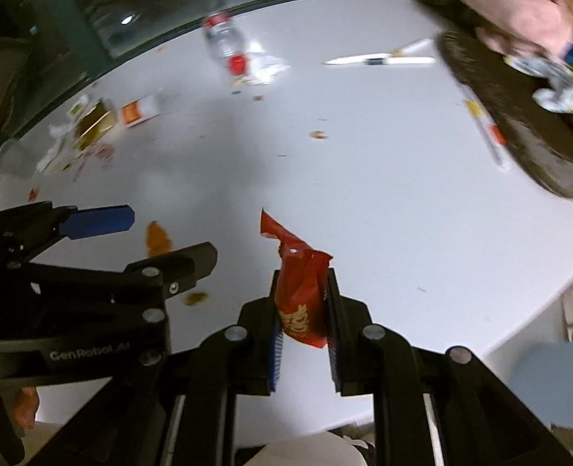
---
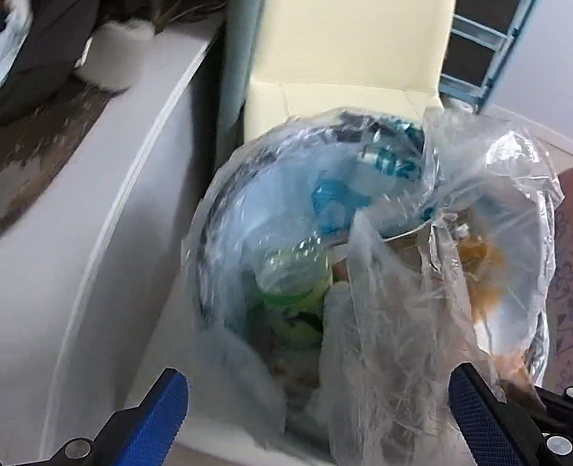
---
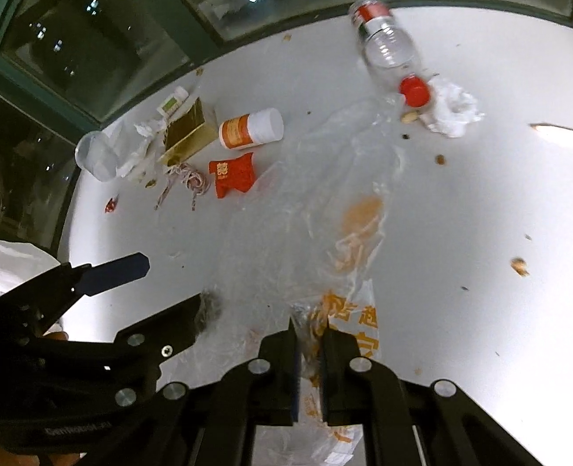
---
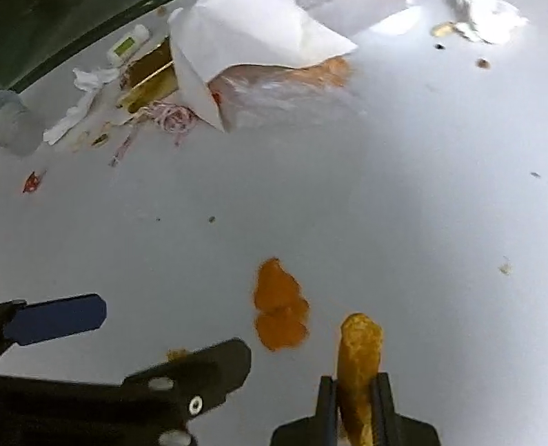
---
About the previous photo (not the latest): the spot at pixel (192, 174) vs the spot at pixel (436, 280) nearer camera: the spot at pixel (436, 280)
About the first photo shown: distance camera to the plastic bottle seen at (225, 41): 0.421 m
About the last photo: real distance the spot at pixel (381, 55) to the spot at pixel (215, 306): 0.260 m
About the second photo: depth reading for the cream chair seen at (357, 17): 0.602 m
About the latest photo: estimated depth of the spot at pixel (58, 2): 0.596 m
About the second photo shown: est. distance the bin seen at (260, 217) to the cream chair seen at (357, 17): 0.532 m
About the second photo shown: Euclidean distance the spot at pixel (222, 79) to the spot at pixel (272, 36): 0.129 m
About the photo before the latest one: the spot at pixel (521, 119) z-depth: 0.193 m
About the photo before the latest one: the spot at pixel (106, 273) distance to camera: 0.154 m
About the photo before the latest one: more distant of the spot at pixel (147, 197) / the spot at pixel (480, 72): the spot at pixel (147, 197)
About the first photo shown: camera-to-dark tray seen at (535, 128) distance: 0.267 m
